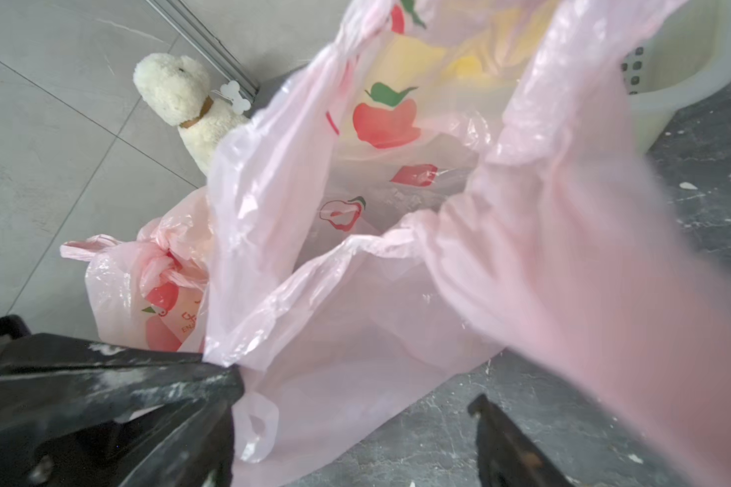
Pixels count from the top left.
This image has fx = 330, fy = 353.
Q1. Sideways distance, fingertips to the white basket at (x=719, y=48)? In inches, please. Format: JSON Use signs: + is right.
A1. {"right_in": 7.3}

Q2. How far is the white basket in front of your fingers, counting only the gripper's forward direction? In inches, please. Format: JSON
A2. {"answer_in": 5.2}

Q3. I'm the arm. In my wrist camera, how far is the white basket above or below where I'm pointing? In inches, please. Format: JSON Use signs: + is up.
A3. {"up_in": 3.4}

